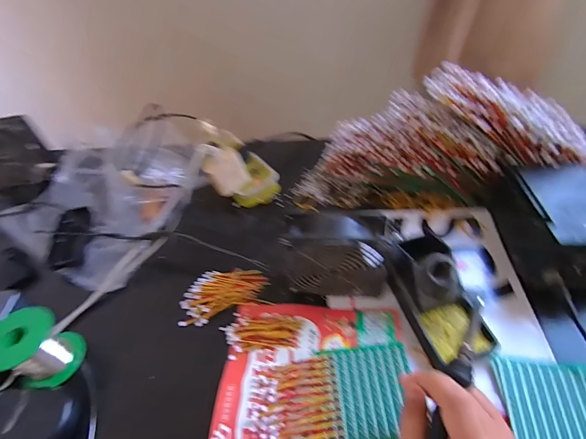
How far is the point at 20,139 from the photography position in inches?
23.79

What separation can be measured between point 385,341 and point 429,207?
0.23 metres

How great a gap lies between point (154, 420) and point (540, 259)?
21.06 inches

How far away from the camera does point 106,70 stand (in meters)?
0.83

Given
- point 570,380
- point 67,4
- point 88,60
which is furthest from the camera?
point 88,60

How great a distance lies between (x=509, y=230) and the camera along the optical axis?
0.48m

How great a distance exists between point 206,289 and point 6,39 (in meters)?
0.63

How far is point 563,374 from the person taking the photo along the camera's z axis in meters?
0.36

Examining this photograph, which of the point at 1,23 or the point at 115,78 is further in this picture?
the point at 115,78

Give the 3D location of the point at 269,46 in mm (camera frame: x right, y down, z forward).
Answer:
(-70, -518, 1016)

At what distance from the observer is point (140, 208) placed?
547 millimetres

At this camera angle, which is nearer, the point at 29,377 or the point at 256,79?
the point at 29,377

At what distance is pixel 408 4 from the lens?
3.027 feet

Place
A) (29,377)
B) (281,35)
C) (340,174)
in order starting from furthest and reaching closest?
1. (281,35)
2. (340,174)
3. (29,377)

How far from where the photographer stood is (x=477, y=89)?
435mm

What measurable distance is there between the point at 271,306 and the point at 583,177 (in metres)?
0.44

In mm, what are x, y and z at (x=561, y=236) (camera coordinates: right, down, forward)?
(295, 18, 373)

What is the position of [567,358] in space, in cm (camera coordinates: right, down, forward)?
(30.0, 15.2, 37.1)

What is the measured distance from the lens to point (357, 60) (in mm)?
1011

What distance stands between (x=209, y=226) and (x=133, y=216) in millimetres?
128

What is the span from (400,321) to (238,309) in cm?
20.5

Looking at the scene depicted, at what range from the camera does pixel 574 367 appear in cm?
36.2

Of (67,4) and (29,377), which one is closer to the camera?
(29,377)
